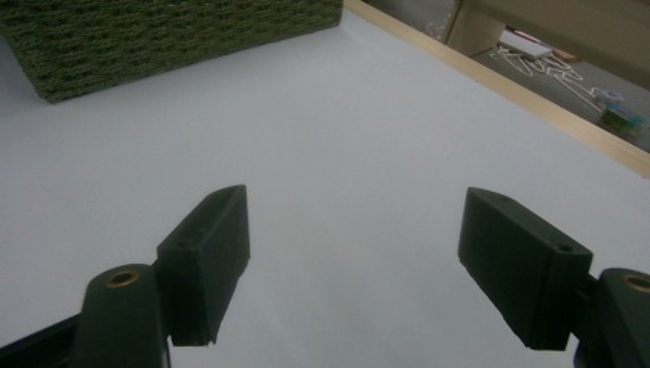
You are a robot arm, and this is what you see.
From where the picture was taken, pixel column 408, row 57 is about 17.6 inches away.
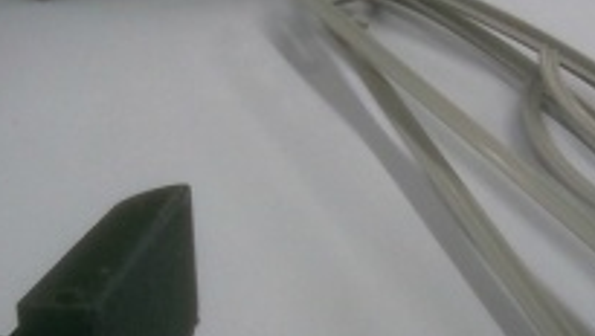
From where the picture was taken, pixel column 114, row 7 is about 13.5 inches away.
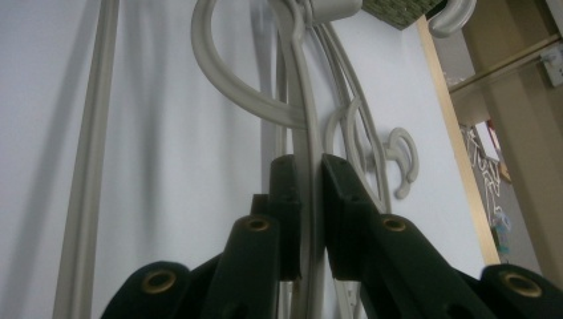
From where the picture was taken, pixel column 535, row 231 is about 52.5 inches away.
